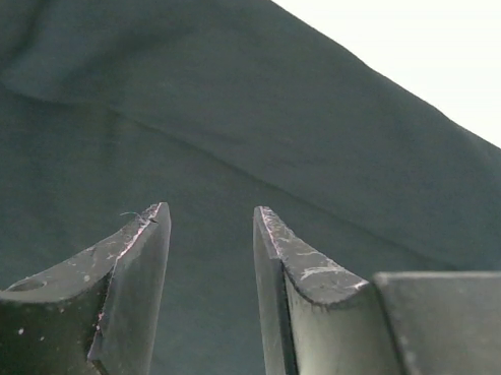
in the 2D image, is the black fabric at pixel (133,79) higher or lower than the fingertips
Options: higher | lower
higher
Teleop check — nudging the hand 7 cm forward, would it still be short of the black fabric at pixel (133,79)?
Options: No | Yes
Yes
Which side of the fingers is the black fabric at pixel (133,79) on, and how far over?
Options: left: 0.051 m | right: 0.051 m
left: 0.051 m
